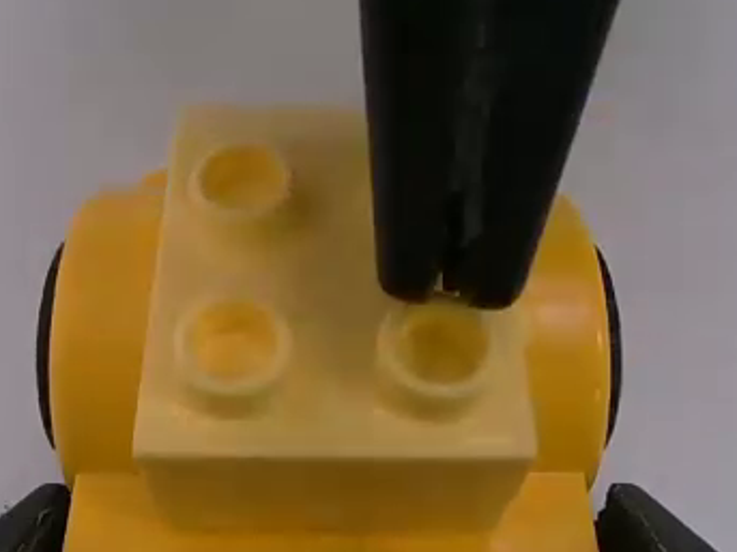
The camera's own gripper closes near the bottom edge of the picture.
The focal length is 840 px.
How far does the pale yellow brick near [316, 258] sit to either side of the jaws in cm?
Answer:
Left by 0.1 centimeters.
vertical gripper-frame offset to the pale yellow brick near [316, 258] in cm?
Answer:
Up by 3.9 centimeters.
